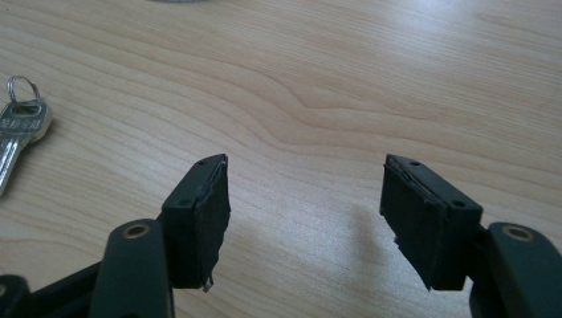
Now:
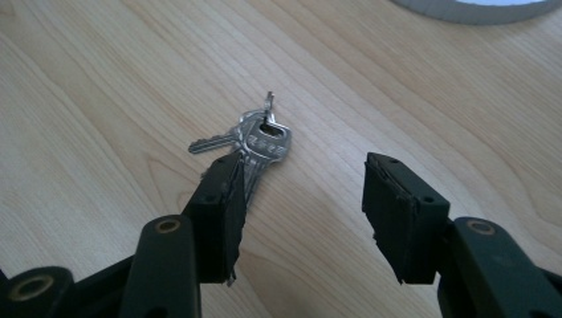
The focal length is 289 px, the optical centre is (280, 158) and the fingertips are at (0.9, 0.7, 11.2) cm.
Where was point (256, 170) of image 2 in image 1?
[14, 151]
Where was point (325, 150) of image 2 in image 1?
[98, 118]
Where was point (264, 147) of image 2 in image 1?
[18, 126]
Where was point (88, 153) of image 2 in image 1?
out of view
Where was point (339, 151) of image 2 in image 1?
[112, 114]
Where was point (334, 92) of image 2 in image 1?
[104, 71]
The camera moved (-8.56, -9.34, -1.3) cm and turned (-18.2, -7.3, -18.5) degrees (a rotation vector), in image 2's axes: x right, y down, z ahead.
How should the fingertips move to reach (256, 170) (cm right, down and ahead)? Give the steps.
Same point in image 1: (14, 151)
Lens distortion: small
With the camera's turn undone = (14, 151) rotated by (18.2, 7.3, 18.5) degrees = (82, -19)
Parallax in y = -19 − 170 = -189 px
Pixels from centre = -19 − 158 = -177 px
Depth = (focal length × move down − pixels from centre × move ahead) ÷ parallax = (289 × (-9.34) − (-177) × (-1.3)) ÷ (-189) = (-2699.26 − 230.1) ÷ (-189) = -2929.36 ÷ (-189) = 15.5 cm
Right of the camera = (x − centre x) × depth ÷ focal length = (256 − 280) × 15.5 ÷ 289 = -1.3 cm
Down from the camera = (y − centre y) × depth ÷ focal length = (170 − 158) × 15.5 ÷ 289 = 0.6 cm
From the fingertips = (right, down, depth) − fingertips = (-1.3, 0.6, 15.5) − (0.9, 0.7, 11.2) = (-2.2, -0.1, 4.3) cm
Is that point where the fingertips would close? no
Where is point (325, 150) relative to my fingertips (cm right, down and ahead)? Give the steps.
Same point in image 1: (98, 118)
Lens distortion: small
With the camera's turn undone = (98, 118) rotated by (18.2, 7.3, 18.5) degrees = (164, -32)
Parallax in y = -32 − 150 = -182 px
Pixels from centre = -32 − 158 = -190 px
Depth = (focal length × move down − pixels from centre × move ahead) ÷ parallax = (289 × (-9.34) − (-190) × (-1.3)) ÷ (-182) = (-2699.26 − 247) ÷ (-182) = -2946.26 ÷ (-182) = 16.2 cm
Right of the camera = (x − centre x) × depth ÷ focal length = (325 − 280) × 16.2 ÷ 289 = 2.5 cm
Down from the camera = (y − centre y) × depth ÷ focal length = (150 − 158) × 16.2 ÷ 289 = -0.4 cm
From the fingertips = (right, down, depth) − fingertips = (2.5, -0.4, 16.2) − (0.9, 0.7, 11.2) = (1.6, -1.1, 5.0) cm
Is that point where the fingertips would close? no
